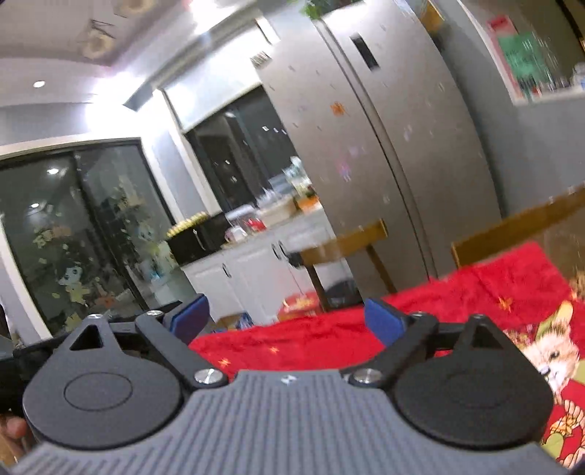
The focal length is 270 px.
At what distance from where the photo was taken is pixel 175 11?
4.569 ft

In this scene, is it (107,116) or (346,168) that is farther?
(107,116)

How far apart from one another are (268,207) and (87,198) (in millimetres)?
1423

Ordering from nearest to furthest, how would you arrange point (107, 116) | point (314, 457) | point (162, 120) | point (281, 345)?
point (314, 457), point (281, 345), point (107, 116), point (162, 120)

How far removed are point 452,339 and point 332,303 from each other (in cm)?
168.9

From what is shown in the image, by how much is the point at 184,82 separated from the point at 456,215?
2456 mm

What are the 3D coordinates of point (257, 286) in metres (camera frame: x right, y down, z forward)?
(-0.240, 0.418, 2.064)

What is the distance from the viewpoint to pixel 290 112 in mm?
1282

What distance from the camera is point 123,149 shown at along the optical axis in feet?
7.026

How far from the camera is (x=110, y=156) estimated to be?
6.462ft

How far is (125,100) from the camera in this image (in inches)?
83.59

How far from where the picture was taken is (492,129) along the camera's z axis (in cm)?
99.6

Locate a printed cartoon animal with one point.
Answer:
(548, 358)

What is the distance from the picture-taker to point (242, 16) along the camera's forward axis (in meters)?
1.763

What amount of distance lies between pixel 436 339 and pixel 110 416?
0.095m

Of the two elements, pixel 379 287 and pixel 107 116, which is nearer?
pixel 379 287

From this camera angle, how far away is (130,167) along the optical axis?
2186 mm

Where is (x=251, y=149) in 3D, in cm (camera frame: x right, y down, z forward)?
(-32.3, -70.9, 227.1)
